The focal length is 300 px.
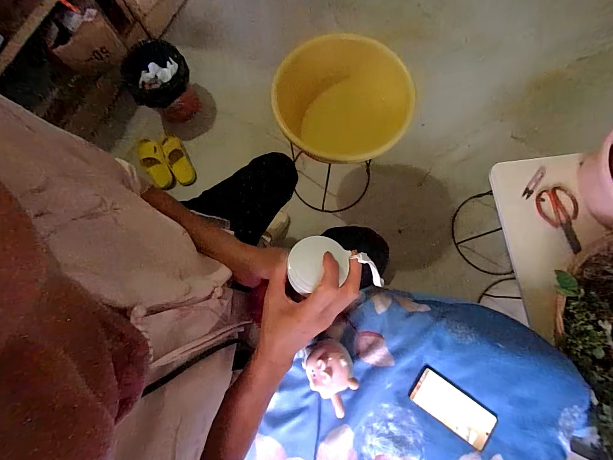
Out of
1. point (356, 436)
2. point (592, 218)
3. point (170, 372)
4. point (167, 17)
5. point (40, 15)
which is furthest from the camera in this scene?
point (167, 17)

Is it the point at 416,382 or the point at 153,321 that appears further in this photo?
the point at 416,382

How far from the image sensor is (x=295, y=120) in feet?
3.277

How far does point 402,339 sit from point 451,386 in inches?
5.20

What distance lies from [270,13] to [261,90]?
419 mm

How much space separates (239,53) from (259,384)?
1.592m

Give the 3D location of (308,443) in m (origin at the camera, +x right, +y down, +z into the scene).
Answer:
(0.004, 0.421, 0.586)

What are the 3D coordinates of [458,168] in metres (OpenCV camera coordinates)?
(0.644, -0.259, 1.264)

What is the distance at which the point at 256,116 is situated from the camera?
4.897ft

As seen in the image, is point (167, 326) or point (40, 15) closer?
point (167, 326)

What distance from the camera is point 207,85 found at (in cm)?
151.2

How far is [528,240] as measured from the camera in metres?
0.817

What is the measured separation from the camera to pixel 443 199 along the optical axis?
127.7 cm

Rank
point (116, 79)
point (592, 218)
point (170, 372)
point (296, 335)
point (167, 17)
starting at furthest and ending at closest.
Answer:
point (167, 17) > point (116, 79) > point (592, 218) > point (296, 335) > point (170, 372)

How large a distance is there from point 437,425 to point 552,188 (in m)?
0.687

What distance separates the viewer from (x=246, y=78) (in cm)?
150.5

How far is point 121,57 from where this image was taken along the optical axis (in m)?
1.225

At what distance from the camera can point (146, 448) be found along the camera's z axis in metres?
0.227

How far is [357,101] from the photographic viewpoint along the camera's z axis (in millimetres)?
934

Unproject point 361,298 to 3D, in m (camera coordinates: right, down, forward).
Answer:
(0.125, 0.155, 0.677)

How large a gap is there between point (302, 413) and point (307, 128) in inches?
32.18

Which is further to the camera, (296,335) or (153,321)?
(296,335)

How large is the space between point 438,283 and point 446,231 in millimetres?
227
